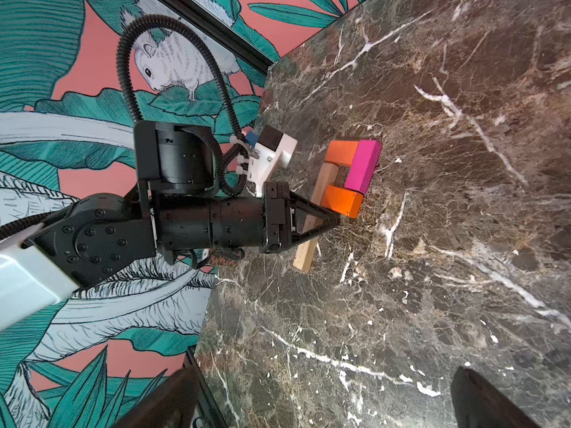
How far forward is the pink block at <370, 147>, measured from the fingertips along where the gripper points?
Options: 0.268 m | 0.486 m
Answer:
0.268 m
Distance from the end of the fingers to the orange block at <342, 200>, please.
Options: 0.260 m | 0.158 m | 0.703 m | 0.428 m
Answer:
0.260 m
Lateral shift needed to align the end effector with the pink block at <370, 147>?
Options: 0.057 m to the right | 0.057 m to the left
Answer:
0.057 m to the right
